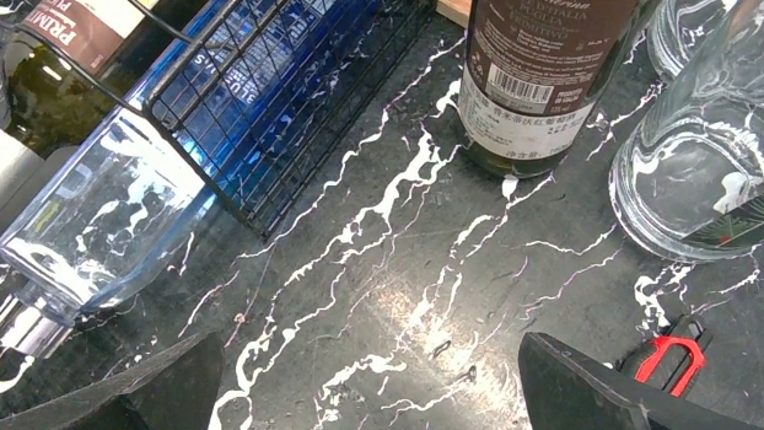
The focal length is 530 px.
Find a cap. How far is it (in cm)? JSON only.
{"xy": [26, 332], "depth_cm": 26.3}
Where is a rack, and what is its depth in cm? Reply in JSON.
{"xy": [258, 176], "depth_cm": 33.3}
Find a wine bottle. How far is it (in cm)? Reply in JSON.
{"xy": [554, 21], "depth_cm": 19.3}
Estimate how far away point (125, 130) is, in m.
0.266
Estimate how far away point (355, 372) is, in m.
0.310
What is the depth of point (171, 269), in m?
0.333
